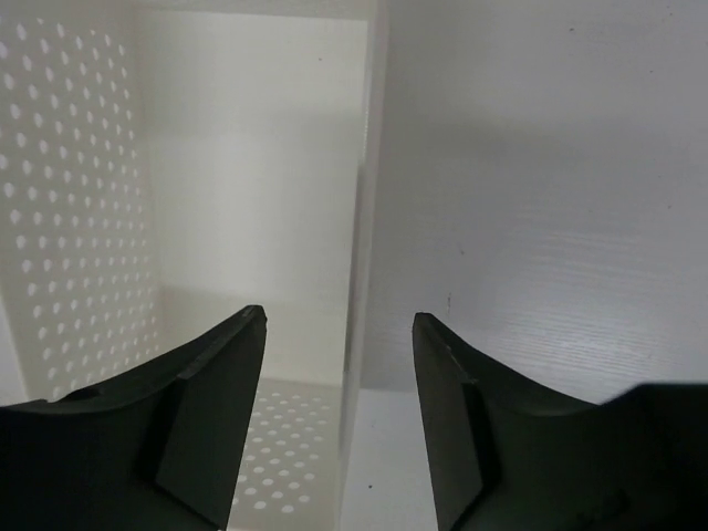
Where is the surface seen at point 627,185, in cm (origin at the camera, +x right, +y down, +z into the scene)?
(13.1, -4.0, 20.6)

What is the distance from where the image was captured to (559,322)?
23.6 cm

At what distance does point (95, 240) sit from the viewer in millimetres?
197

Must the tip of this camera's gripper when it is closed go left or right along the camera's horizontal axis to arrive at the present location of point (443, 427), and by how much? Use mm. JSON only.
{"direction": "right", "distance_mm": 26}

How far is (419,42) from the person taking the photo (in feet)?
0.64

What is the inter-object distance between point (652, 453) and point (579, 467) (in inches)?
0.48

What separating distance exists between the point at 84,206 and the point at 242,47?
0.334 feet

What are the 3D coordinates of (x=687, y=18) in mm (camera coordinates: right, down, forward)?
(139, -104, 179)

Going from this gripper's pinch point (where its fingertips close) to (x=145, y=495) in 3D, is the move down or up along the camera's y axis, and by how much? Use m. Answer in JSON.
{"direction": "down", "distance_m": 0.020}

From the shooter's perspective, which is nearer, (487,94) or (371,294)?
(487,94)

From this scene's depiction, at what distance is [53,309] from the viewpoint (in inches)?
7.03

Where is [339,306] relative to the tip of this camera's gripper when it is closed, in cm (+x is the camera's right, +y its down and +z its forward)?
(-0.2, 0.5, 9.7)

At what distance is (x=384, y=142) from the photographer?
0.21 metres

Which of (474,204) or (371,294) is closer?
(474,204)

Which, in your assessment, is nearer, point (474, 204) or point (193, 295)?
point (474, 204)

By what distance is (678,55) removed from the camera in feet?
0.61

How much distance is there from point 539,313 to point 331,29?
0.18 meters

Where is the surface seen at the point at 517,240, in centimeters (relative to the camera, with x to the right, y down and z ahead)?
(8.3, -1.5, 22.2)

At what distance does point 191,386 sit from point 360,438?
21.4 centimetres

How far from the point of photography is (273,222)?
0.23 metres

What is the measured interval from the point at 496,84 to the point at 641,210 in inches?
3.72

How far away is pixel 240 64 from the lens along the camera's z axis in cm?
20.5

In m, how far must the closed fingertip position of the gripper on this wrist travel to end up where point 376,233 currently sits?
0.09

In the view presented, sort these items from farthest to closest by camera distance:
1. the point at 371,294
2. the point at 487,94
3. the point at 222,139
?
the point at 371,294 → the point at 222,139 → the point at 487,94

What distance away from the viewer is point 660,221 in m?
0.21

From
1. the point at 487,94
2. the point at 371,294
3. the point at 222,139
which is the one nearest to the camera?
the point at 487,94

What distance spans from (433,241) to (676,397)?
0.20 m
